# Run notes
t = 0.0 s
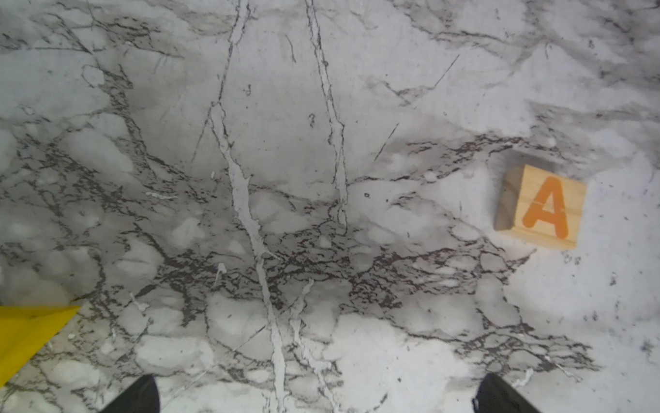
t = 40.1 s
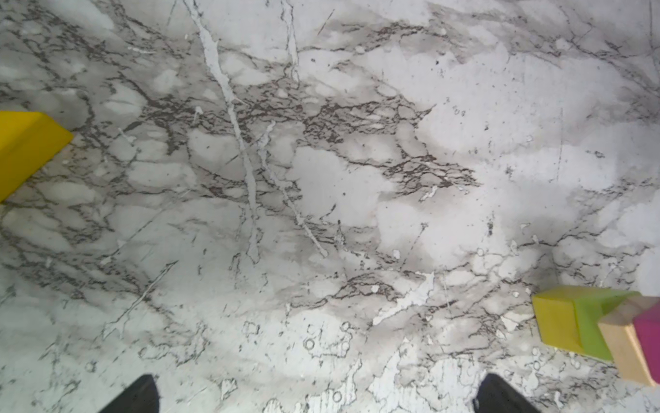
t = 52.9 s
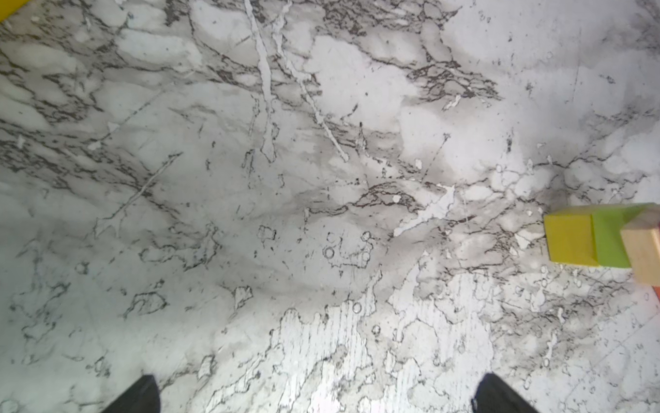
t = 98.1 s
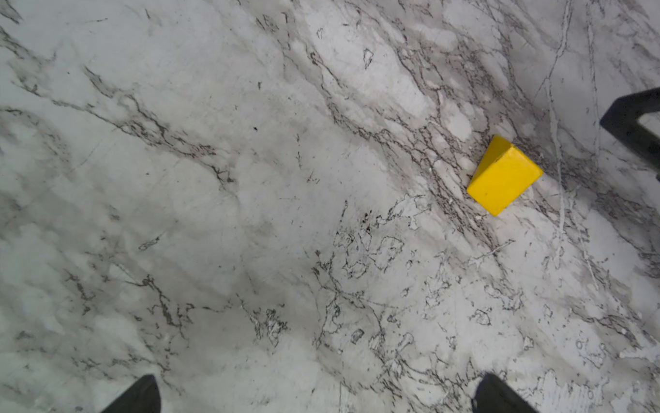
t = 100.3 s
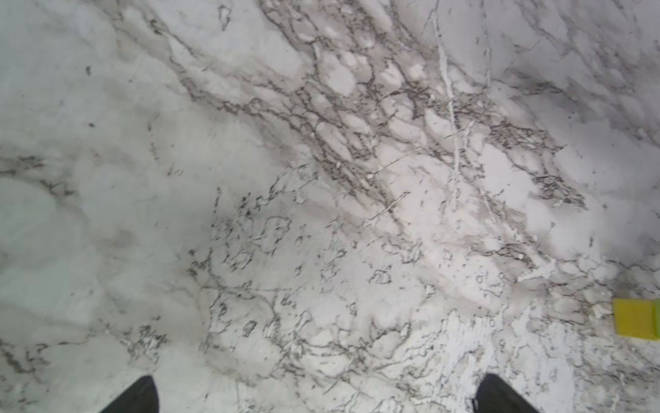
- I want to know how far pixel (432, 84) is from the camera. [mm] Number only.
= 263
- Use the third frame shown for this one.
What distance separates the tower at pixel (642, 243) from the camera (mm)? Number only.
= 168
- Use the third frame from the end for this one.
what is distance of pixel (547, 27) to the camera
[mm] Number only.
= 231
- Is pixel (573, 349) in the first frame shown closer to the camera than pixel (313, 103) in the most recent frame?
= yep
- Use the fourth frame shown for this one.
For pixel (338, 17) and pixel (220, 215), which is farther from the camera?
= pixel (338, 17)
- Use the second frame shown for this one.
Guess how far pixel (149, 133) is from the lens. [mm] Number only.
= 170
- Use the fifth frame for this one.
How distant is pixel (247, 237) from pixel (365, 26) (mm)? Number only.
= 173
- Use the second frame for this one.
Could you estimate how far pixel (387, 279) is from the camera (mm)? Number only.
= 196
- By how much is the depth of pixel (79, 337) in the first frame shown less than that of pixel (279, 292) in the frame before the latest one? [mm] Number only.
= 46
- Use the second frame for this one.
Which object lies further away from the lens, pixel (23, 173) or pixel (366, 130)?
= pixel (366, 130)
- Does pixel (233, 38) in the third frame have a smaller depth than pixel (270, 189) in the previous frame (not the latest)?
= yep
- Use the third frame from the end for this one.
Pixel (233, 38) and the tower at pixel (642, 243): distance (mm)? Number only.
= 220
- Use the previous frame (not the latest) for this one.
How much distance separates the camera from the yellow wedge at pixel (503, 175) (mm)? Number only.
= 231
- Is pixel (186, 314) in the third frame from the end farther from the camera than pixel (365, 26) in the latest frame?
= nope
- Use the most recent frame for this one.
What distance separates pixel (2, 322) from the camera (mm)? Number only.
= 140
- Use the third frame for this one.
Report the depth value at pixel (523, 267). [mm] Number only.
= 212
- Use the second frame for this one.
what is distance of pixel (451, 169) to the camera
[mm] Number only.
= 219
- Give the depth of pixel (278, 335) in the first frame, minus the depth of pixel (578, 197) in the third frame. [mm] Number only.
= -87
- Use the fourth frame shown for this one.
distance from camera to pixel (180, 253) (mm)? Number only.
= 171
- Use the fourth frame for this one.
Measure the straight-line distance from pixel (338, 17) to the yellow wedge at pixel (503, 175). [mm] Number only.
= 159
